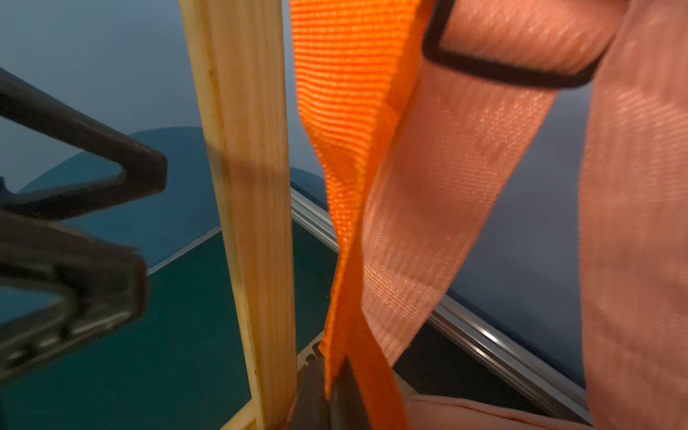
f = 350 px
Q: Of the spot at pixel column 282, row 354 and the spot at pixel column 525, row 351, which has the smaller depth?
A: the spot at pixel column 282, row 354
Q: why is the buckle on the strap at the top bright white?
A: it isn't, the buckle is dark
Q: Is the spot at pixel column 330, row 360 nearer to the camera than the spot at pixel column 540, row 364, or the other way round?
A: the spot at pixel column 330, row 360
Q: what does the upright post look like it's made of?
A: light-coloured wood
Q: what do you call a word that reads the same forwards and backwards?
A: a palindrome
Q: In the actual world, the post located at column 239, row 100 is how far from the spot at pixel column 540, row 364? A rough figure will do.
A: ~445 mm
Q: How far away from the viewer does the post located at column 239, row 100 sit? A rough figure will do.
A: ~160 mm
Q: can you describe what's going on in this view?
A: it's a close-up of some wide woven straps hanging beside an upright post, with dark gripper-like parts poking in from the left. behind them are a dark green surface, a shiny metal strip running diagonally and plain bluish-grey areas.
